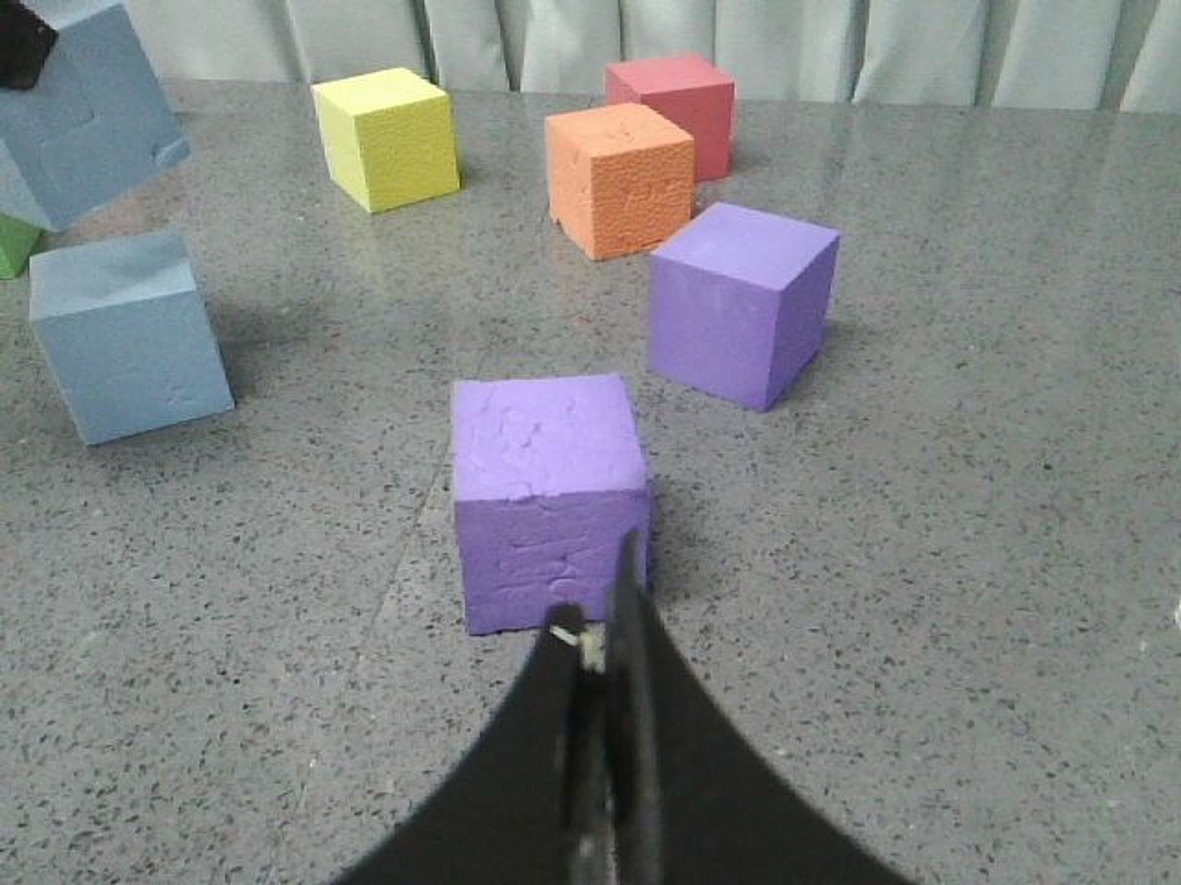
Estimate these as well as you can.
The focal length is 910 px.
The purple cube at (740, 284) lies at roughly 35.8 centimetres from the camera.
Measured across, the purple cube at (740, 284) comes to 8.1 centimetres.
